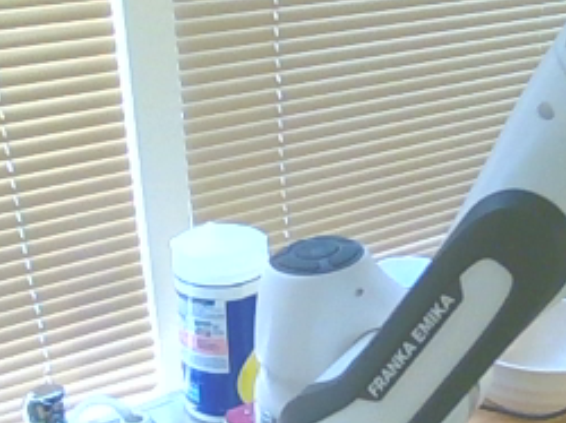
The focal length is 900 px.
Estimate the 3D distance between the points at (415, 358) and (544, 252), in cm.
9.6
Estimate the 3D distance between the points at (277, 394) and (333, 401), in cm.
14.2
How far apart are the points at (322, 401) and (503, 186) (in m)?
0.172
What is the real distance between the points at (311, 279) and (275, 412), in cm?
12.3
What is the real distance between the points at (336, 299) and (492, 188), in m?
0.181
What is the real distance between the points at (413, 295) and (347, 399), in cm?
8.1
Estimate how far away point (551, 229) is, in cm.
45.1
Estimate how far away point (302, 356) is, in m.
0.649
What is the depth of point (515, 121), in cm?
48.0
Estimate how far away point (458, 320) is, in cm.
48.5
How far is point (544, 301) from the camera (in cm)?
47.0
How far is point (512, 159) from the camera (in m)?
0.469
